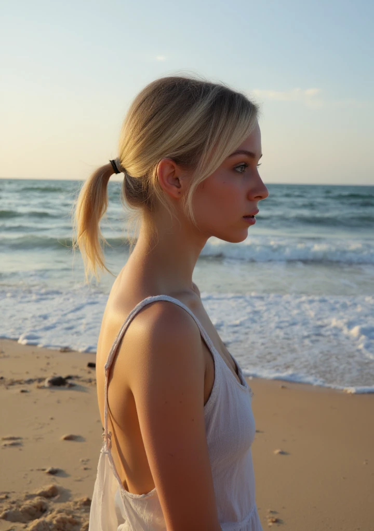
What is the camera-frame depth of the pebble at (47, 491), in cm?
338.7
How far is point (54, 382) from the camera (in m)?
5.270
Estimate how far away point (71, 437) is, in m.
4.160
